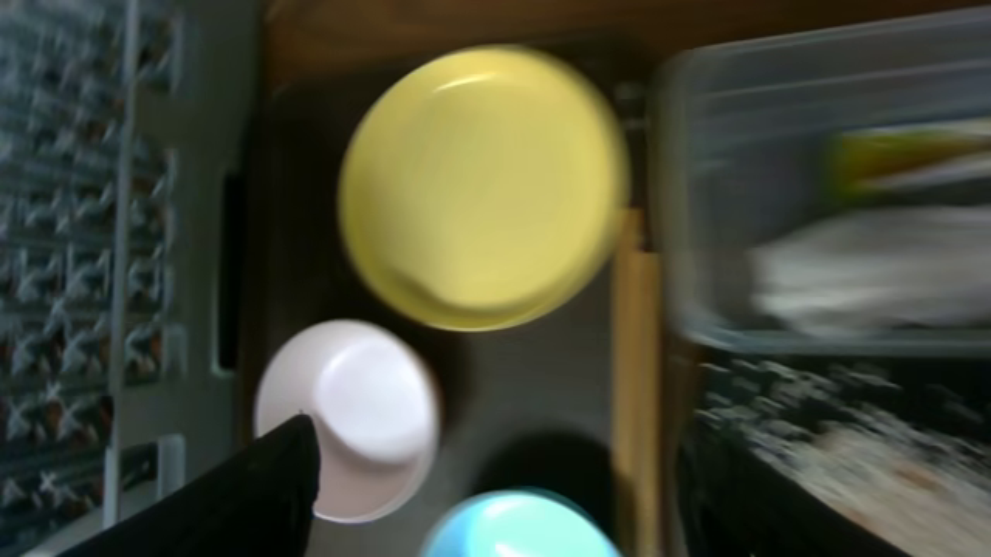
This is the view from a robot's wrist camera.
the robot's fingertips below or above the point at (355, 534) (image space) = Above.
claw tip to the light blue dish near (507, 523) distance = 24.7 cm.
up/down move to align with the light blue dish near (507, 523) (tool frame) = Down 19.8 cm.
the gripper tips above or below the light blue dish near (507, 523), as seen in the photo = Above.
